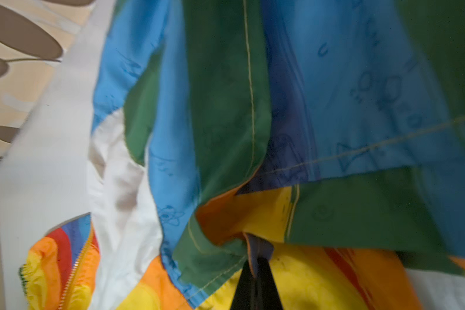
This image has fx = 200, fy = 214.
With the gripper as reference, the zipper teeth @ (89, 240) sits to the left.
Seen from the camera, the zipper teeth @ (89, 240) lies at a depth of 250 millimetres.
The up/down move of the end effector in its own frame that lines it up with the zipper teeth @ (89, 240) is 112 millimetres down.
